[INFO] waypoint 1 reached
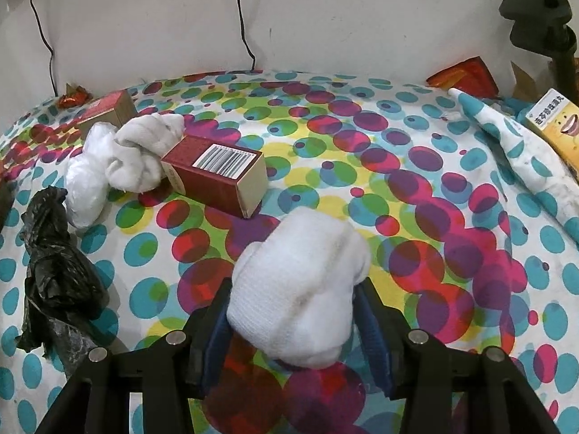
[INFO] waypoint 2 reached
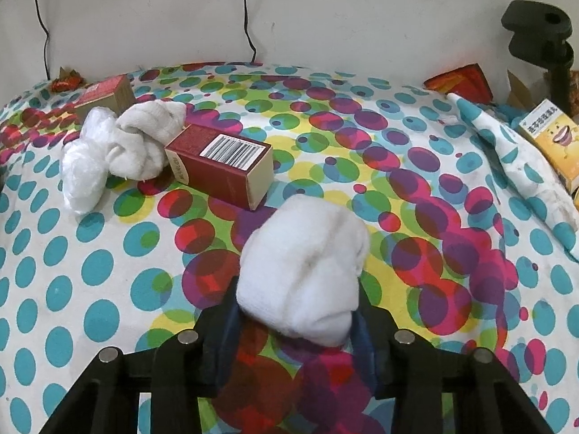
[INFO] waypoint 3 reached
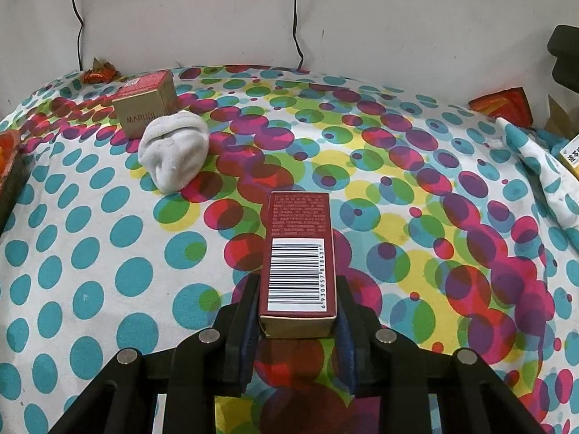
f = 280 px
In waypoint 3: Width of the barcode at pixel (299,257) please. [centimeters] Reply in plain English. The breadth of the barcode at pixel (299,257) is about 2.1 cm.
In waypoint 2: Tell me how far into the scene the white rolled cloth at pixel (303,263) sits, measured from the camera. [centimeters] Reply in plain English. Measured from the camera, the white rolled cloth at pixel (303,263) is 8.8 cm away.
